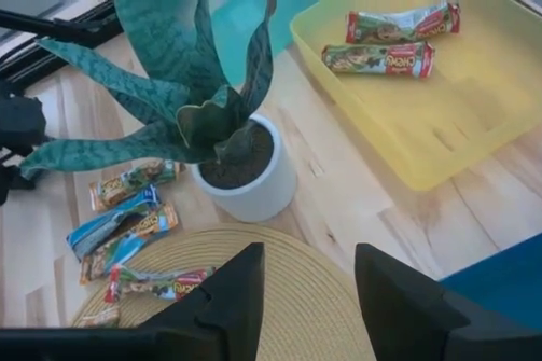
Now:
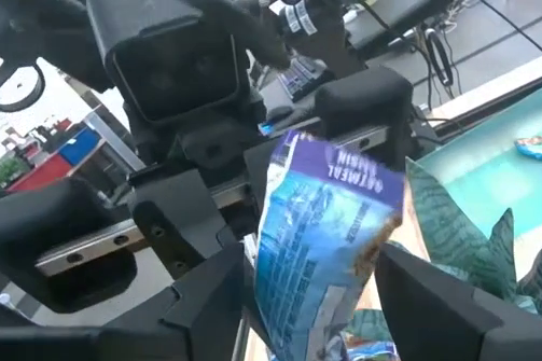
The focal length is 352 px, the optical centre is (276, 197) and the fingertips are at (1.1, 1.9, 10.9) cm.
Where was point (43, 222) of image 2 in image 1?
out of view
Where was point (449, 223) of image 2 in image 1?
[164, 33]
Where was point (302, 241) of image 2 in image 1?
out of view
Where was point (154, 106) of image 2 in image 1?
out of view
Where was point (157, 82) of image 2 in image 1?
out of view
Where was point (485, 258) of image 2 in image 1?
[197, 63]
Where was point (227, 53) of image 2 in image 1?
out of view
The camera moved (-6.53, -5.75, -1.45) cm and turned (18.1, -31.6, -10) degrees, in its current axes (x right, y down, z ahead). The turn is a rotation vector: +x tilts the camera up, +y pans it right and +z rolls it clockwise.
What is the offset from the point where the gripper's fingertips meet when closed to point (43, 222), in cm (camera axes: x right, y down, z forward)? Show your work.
Match in image 1: out of view, so can't triangulate
Depth by eye: about 13.0 cm
Right of the camera = (x - centre x) * depth / focal length = (43 - 276) * 13.0 / 352 = -8.6 cm
Down from the camera = (y - centre y) * depth / focal length = (222 - 197) * 13.0 / 352 = 0.9 cm
Offset = (right, down, depth) - fingertips = (-8.6, 0.9, 13.0) - (1.1, 1.9, 10.9) = (-9.7, -1.0, 2.1) cm
Would the fingertips close on that exact spot? no
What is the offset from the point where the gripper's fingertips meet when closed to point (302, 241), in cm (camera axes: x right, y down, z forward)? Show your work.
Match in image 1: out of view, so can't triangulate
Depth by eye: about 8.5 cm
Right of the camera = (x - centre x) * depth / focal length = (302 - 276) * 8.5 / 352 = 0.6 cm
Down from the camera = (y - centre y) * depth / focal length = (241 - 197) * 8.5 / 352 = 1.1 cm
Offset = (right, down, depth) - fingertips = (0.6, 1.1, 8.5) - (1.1, 1.9, 10.9) = (-0.5, -0.8, -2.4) cm
Would the fingertips close on that exact spot? maybe
